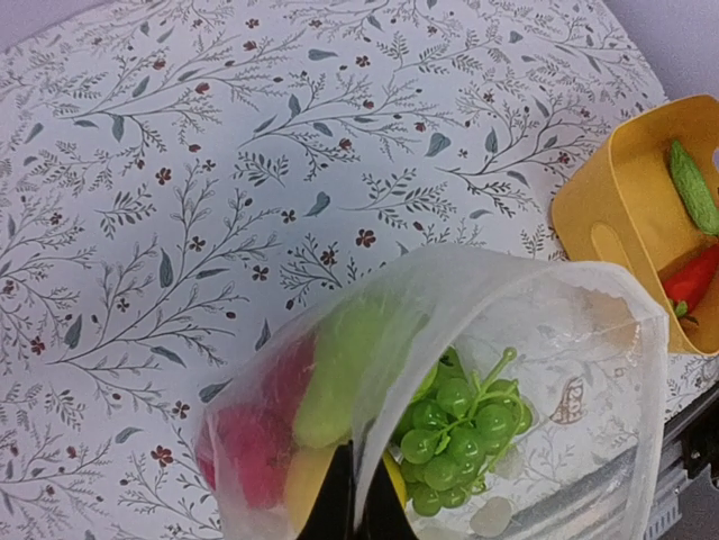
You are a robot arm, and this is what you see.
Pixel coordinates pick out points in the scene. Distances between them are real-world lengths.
The distance of pixel 32,268 from pixel 399,163 is about 38.1 cm.
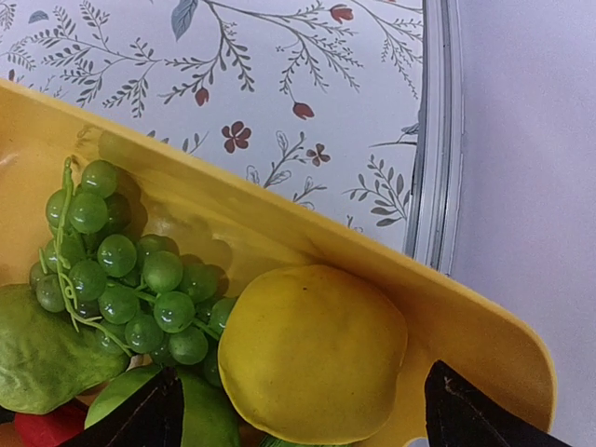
The distance of pixel 375,128 from pixel 485,115 is about 10.5 cm.
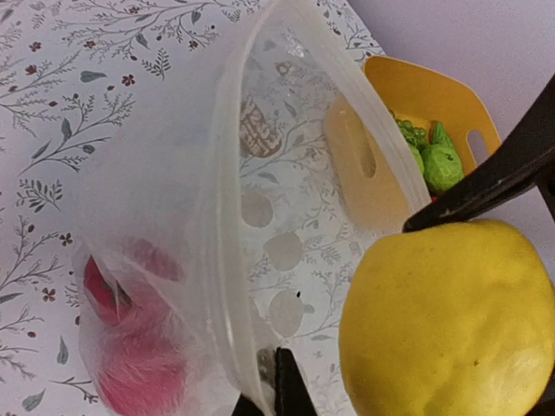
The distance of pixel 478,138 from pixel 151,77 is about 52.7 cm.
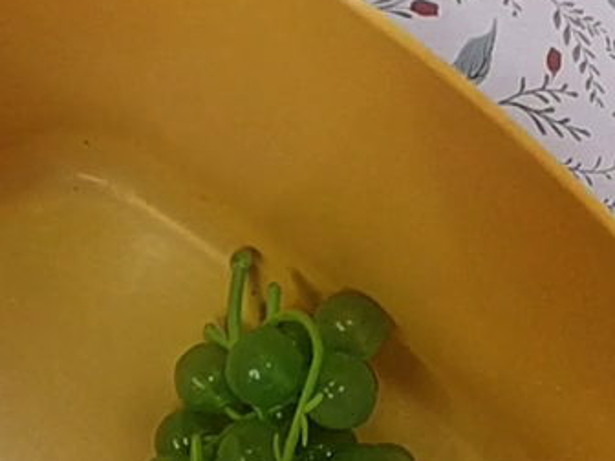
The distance of pixel 489,374 from pixel 614,172 is about 10.8 cm.
